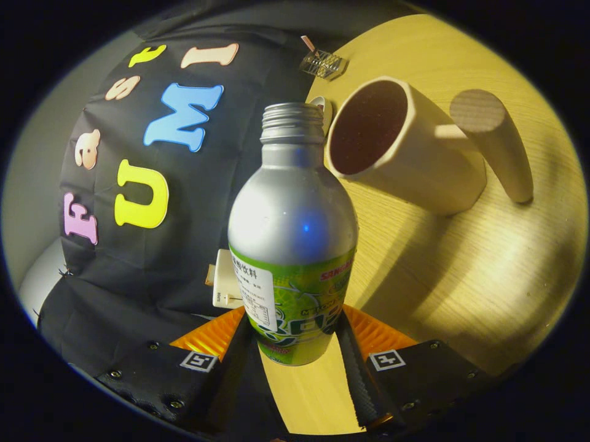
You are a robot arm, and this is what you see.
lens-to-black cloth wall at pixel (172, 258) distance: 726 millimetres
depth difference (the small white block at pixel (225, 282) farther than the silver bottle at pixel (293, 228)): 351 millimetres
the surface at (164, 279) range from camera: 732 millimetres
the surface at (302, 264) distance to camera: 76 millimetres
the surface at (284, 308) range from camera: 87 millimetres
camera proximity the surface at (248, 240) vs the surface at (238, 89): the surface at (248, 240)
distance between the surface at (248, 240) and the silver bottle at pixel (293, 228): 19 millimetres
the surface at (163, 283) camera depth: 733 millimetres
